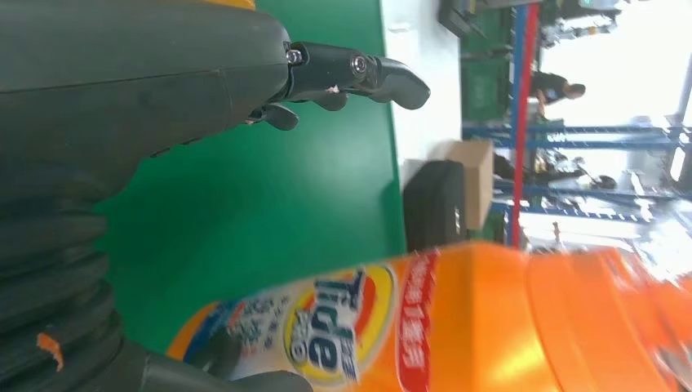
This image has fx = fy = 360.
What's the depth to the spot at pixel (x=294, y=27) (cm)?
45.5 cm

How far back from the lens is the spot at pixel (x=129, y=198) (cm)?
30.5 cm

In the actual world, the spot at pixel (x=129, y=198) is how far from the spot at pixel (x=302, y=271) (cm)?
28.0 cm

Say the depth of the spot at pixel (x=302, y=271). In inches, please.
20.9 in

